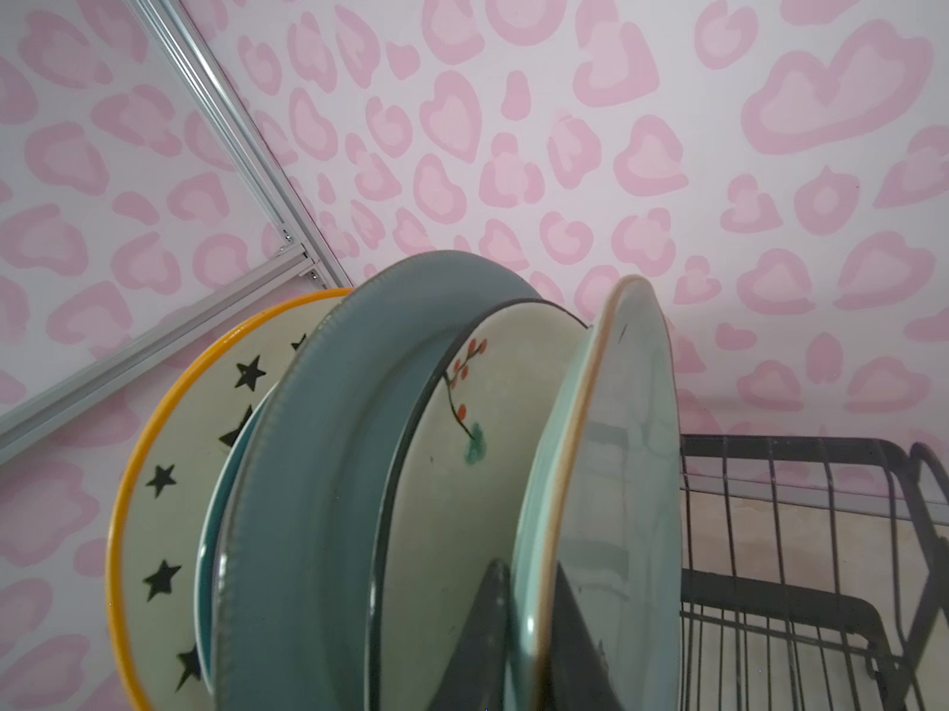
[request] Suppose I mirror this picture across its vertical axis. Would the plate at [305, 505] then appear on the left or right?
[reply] Right.
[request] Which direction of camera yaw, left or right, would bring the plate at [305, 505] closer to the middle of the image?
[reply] Left.
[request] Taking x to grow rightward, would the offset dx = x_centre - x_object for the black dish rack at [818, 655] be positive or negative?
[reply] Negative.
